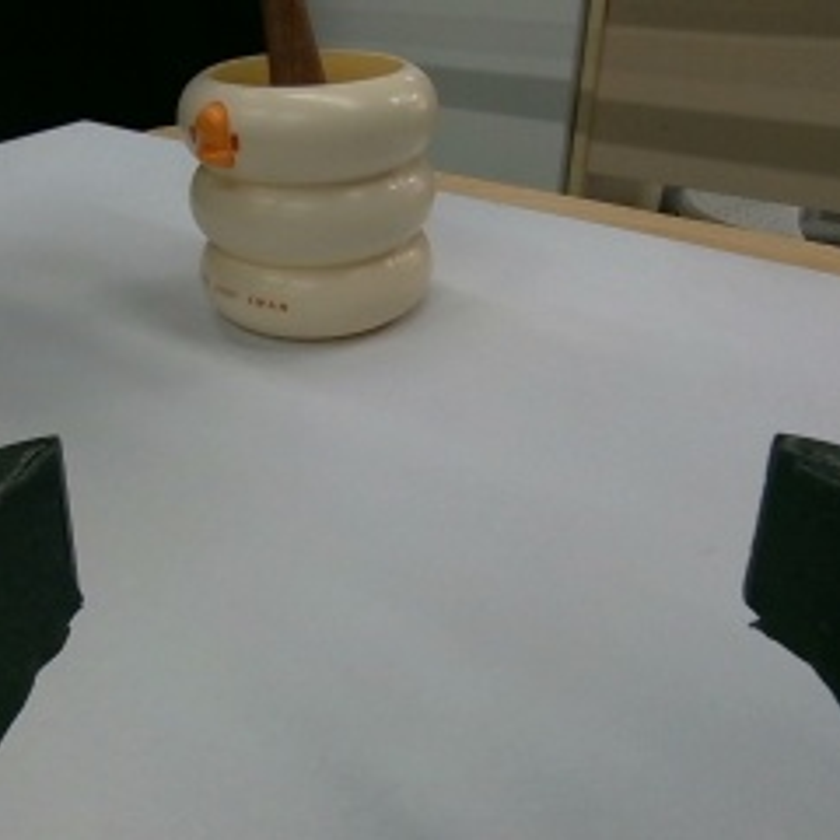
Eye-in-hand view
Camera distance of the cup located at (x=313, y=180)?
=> Approximately 27.9 centimetres.
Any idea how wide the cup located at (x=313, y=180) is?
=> Close to 9.6 centimetres.
